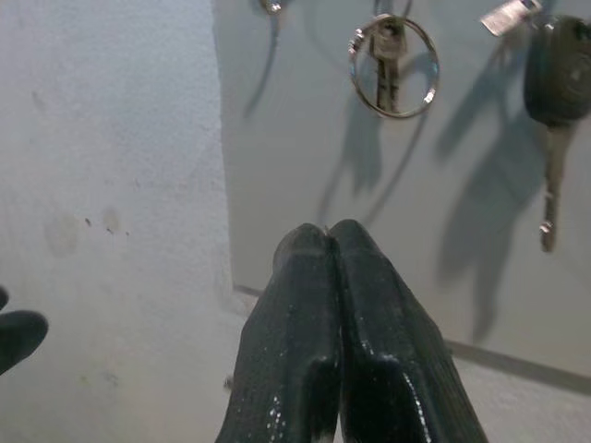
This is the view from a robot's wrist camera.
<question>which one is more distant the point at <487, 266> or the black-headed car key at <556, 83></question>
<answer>The point at <487, 266>.</answer>
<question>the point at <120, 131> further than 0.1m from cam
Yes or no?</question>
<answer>Yes.</answer>
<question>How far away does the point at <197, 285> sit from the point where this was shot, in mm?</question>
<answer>About 292mm.</answer>
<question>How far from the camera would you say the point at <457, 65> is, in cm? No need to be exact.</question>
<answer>About 15cm.</answer>
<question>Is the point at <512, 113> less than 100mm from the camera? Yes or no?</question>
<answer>No.</answer>
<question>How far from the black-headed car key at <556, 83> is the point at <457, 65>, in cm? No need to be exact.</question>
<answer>About 4cm.</answer>
